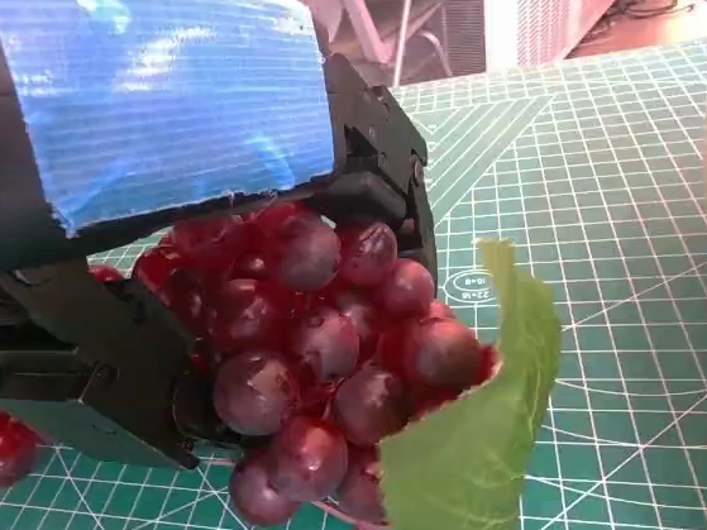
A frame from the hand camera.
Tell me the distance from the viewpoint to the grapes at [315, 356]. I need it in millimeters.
Approx. 101 mm
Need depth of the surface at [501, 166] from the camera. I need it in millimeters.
Approx. 222 mm
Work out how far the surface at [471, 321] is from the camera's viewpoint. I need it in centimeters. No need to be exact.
Approx. 16 cm
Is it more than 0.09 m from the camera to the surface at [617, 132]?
Yep
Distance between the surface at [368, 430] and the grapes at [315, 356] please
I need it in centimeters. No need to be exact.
Approx. 2 cm
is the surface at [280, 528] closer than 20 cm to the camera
Yep
